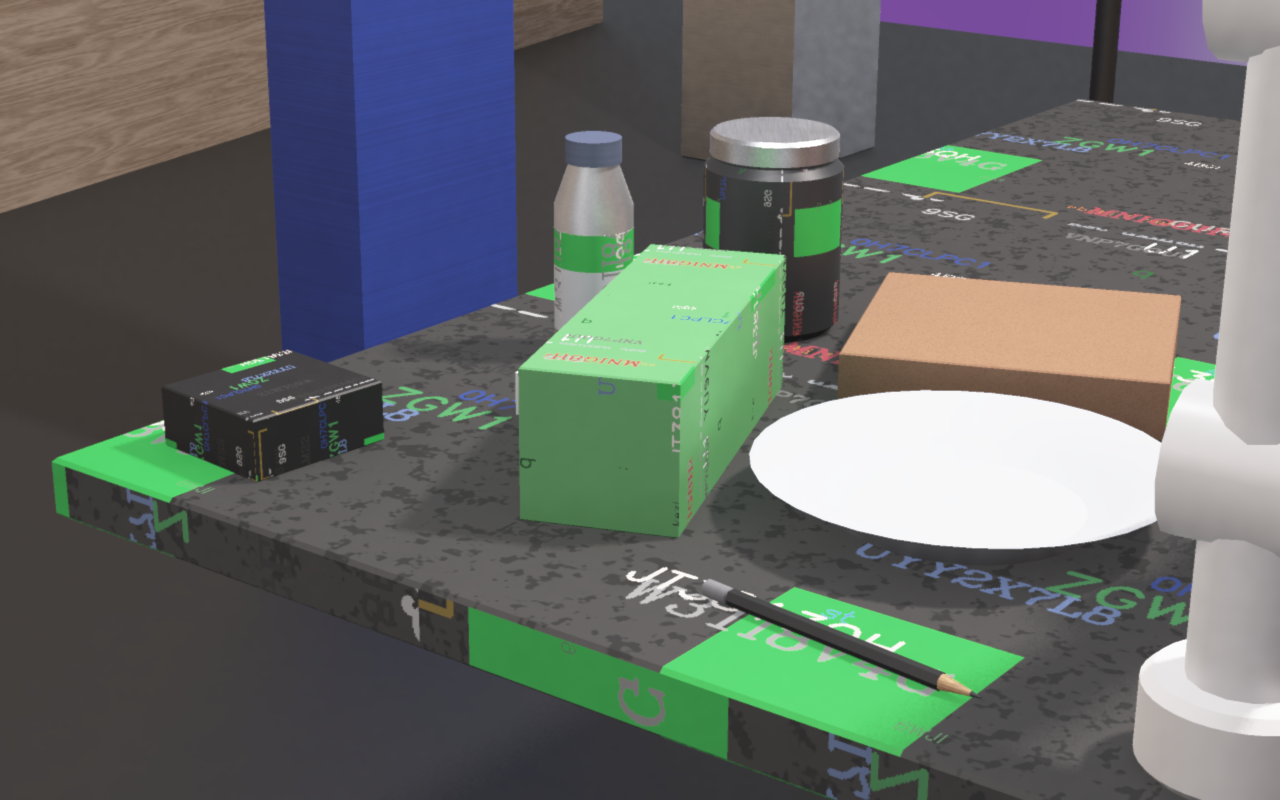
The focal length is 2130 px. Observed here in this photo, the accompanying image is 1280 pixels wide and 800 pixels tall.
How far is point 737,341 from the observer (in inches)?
39.18

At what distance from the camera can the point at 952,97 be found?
16.530 ft

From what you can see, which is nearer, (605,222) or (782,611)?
(782,611)

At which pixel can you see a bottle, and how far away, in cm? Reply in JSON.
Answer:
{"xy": [590, 222], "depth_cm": 111.8}

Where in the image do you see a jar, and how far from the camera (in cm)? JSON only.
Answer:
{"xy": [781, 208], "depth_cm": 114.8}

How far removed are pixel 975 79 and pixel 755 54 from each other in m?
1.17

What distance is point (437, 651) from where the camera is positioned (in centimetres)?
87.8

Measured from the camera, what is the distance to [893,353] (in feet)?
3.50

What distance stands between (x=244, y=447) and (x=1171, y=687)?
45.2 centimetres

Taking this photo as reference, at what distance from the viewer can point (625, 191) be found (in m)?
1.13

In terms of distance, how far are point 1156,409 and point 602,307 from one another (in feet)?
0.90

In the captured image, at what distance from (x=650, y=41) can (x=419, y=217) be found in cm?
332.8

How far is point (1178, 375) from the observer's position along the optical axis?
1.13 m

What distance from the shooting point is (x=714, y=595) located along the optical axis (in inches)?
33.76

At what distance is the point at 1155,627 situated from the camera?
0.84 m

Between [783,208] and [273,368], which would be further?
[783,208]

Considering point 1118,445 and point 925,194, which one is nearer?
point 1118,445

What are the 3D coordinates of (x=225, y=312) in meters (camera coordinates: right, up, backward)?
(-0.660, 0.139, -3.390)

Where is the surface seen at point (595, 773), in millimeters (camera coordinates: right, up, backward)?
(-42, -353, -2014)
